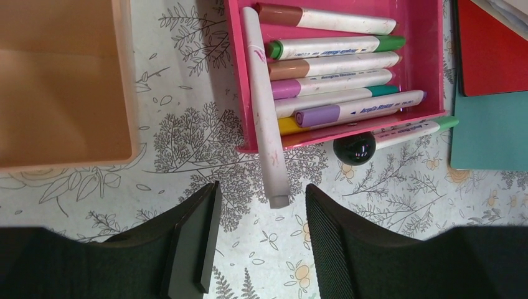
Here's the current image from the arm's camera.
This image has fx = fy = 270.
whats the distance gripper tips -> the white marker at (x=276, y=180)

19mm

